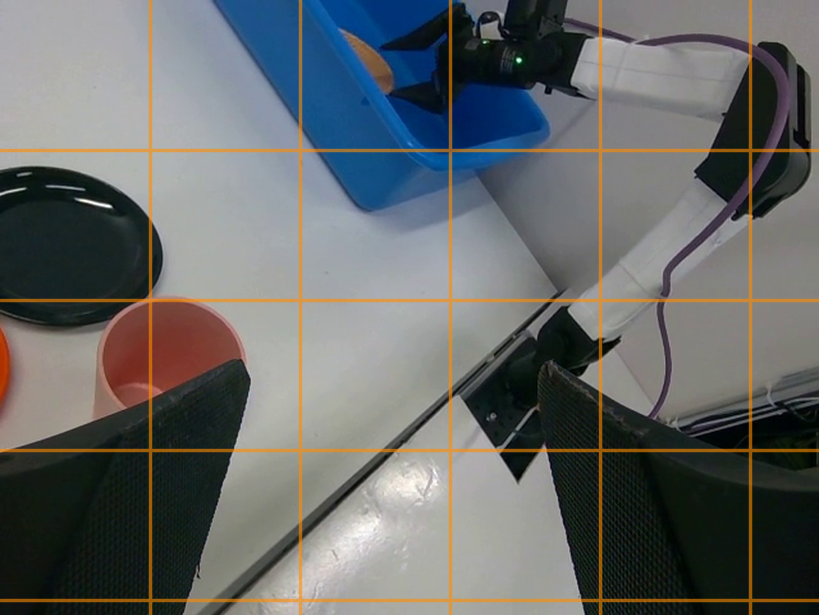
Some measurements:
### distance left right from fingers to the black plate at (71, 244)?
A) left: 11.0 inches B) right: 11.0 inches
A

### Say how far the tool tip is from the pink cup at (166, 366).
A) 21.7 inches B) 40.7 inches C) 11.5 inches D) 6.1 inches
C

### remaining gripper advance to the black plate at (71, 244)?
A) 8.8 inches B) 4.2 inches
A

